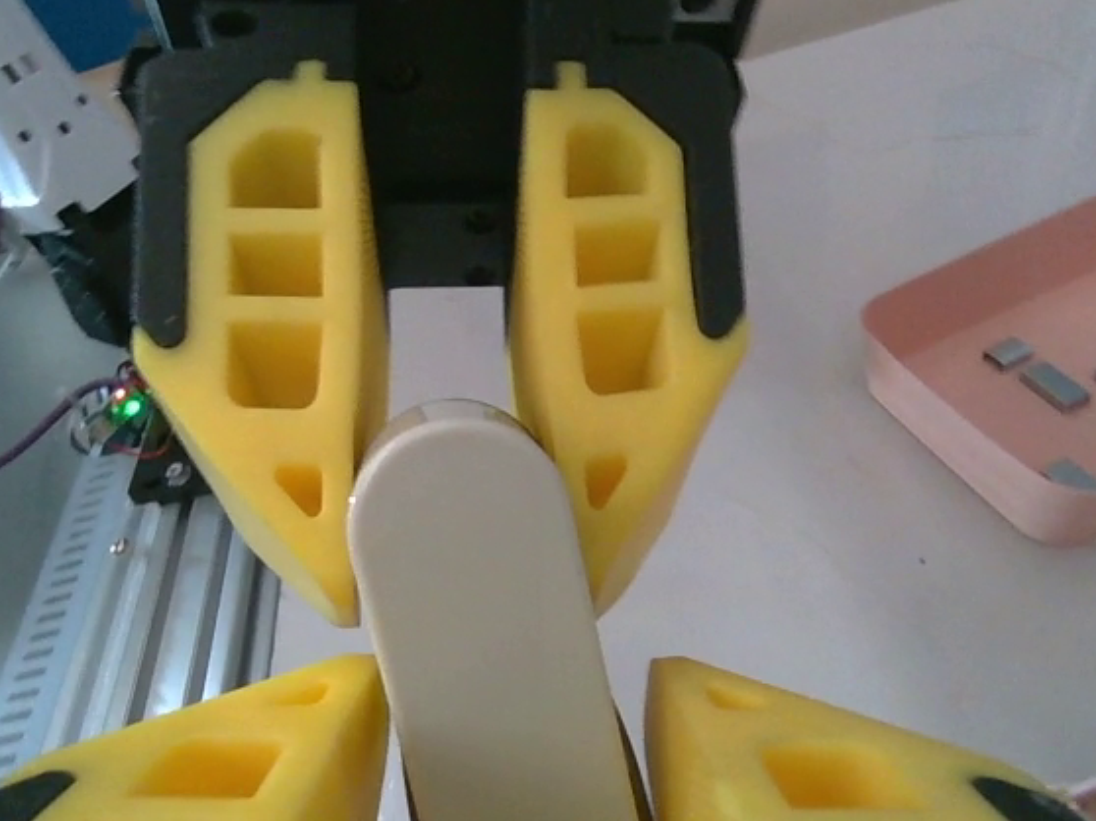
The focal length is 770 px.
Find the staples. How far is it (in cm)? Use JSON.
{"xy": [1057, 385], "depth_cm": 33.9}
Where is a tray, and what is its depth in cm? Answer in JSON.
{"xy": [943, 427], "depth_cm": 31.6}
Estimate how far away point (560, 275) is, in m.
0.09
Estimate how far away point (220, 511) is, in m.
0.43
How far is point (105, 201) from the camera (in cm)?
39.2
